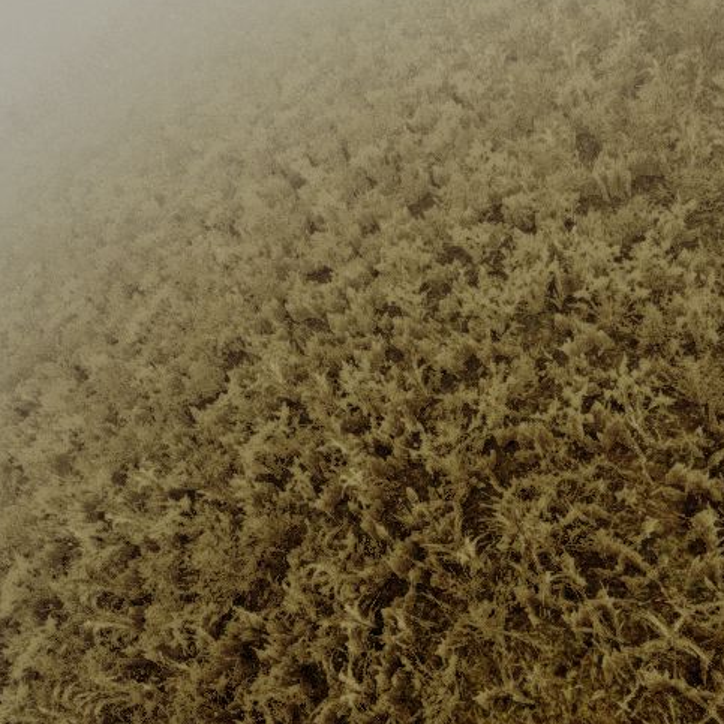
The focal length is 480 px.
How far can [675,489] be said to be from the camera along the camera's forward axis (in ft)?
12.5

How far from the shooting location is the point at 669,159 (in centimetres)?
518

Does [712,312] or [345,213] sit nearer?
[712,312]

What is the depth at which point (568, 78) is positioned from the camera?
588cm

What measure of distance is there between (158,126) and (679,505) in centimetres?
1428

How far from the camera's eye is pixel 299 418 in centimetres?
521

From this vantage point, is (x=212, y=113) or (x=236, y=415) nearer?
(x=236, y=415)

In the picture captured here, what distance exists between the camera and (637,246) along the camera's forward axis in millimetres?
4681

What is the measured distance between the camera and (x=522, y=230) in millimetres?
5748

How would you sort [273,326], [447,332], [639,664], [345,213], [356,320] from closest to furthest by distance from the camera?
[639,664]
[447,332]
[356,320]
[273,326]
[345,213]

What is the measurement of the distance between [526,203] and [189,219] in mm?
6625

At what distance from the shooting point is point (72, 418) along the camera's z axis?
21.2ft

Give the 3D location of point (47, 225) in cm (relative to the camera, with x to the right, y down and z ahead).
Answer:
(-858, -372, 1213)

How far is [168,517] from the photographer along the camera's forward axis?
4973 mm

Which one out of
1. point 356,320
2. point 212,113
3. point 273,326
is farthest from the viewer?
point 212,113

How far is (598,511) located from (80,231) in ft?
41.3

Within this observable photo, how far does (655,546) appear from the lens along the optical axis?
3686mm

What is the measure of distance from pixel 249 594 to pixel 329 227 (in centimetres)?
477

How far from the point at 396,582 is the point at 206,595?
6.15 ft

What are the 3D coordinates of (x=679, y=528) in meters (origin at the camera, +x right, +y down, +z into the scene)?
(2.21, 1.14, 3.69)

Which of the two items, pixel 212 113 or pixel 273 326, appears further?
pixel 212 113
